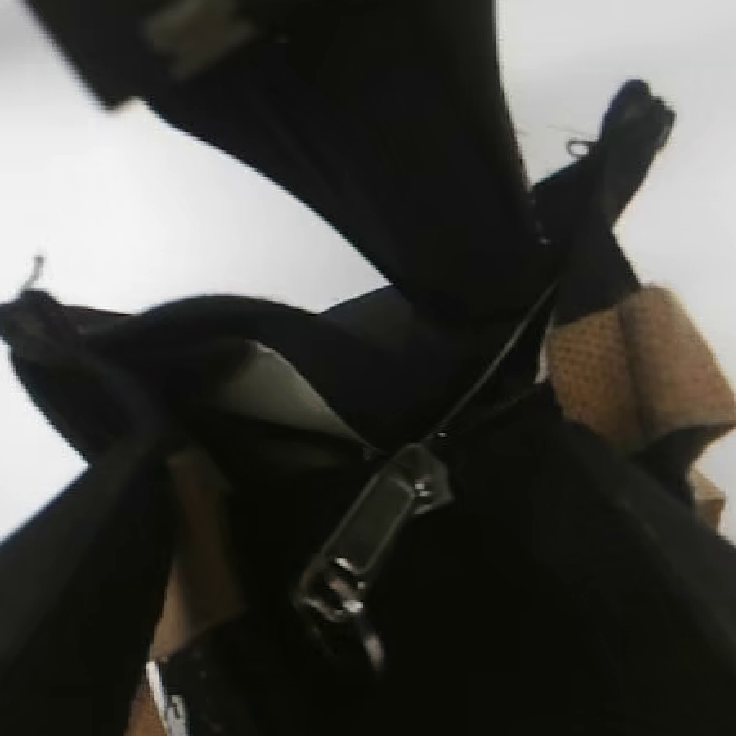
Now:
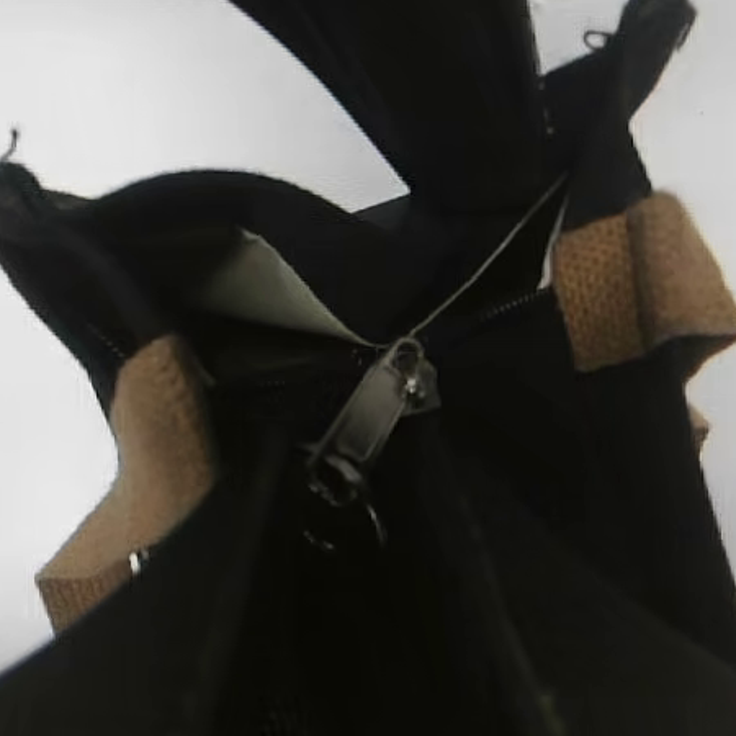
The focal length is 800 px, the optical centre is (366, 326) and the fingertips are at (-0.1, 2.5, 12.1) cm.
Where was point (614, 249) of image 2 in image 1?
[607, 343]
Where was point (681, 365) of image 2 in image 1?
[682, 454]
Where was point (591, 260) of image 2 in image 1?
[585, 354]
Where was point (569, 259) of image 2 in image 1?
[564, 353]
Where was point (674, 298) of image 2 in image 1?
[671, 391]
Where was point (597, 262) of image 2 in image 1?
[592, 356]
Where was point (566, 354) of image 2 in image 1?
[569, 447]
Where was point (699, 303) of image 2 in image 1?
[695, 393]
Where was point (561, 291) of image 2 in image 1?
[558, 385]
